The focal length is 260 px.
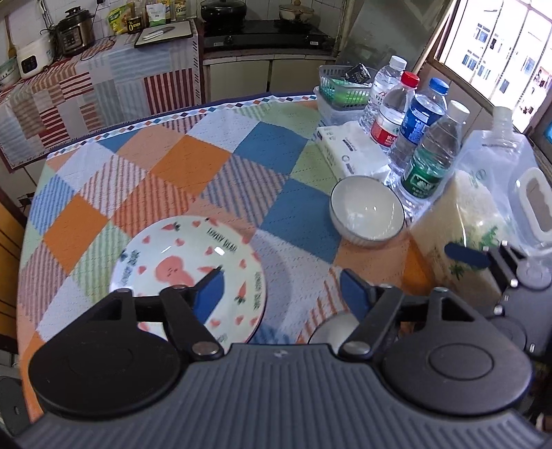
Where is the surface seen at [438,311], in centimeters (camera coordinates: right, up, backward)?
(5.3, -3.3, -7.0)

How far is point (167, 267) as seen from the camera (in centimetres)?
31.7

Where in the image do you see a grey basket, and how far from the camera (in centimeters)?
(342, 86), 47.5 centimeters

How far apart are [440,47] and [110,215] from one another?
1.121 meters

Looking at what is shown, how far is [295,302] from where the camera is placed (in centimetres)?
33.5

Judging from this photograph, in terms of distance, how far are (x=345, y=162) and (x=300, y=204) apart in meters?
0.108

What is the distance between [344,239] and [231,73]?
3.752 feet

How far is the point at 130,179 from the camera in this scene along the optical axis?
431 millimetres

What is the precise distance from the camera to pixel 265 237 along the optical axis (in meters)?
0.390

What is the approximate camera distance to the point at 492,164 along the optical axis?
24.4cm

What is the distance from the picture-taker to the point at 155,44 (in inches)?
34.80

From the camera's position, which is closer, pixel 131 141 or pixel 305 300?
pixel 305 300

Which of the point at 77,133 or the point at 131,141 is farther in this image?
the point at 77,133

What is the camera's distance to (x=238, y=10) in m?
1.056

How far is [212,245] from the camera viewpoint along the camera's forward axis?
341 millimetres

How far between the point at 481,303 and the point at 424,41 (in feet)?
2.612

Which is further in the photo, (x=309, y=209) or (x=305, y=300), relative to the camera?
(x=309, y=209)

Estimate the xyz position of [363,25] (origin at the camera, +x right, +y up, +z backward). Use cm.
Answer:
(34.8, 77.7, -82.1)
